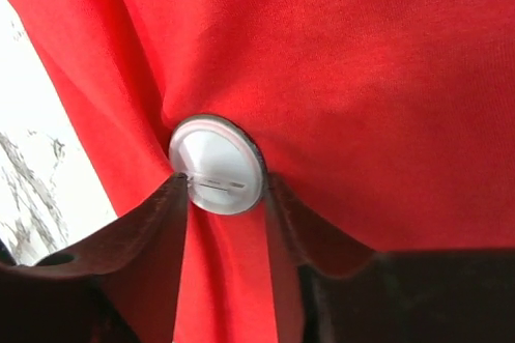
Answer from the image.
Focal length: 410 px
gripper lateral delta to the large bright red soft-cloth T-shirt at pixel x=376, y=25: 4.0 centimetres right.
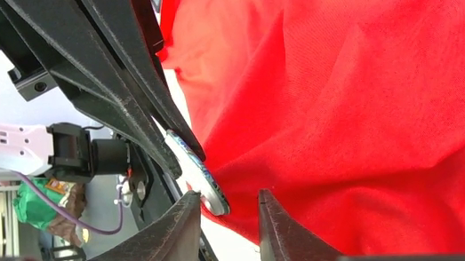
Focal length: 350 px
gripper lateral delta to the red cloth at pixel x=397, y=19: 9.4 centimetres right.
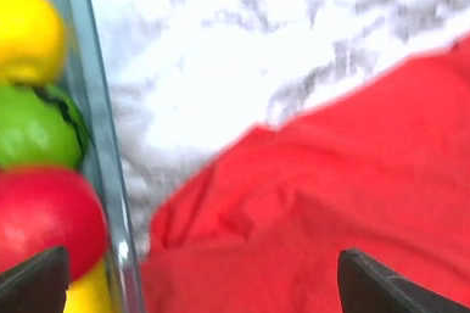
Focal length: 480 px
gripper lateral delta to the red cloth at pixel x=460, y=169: 20.2 centimetres right.
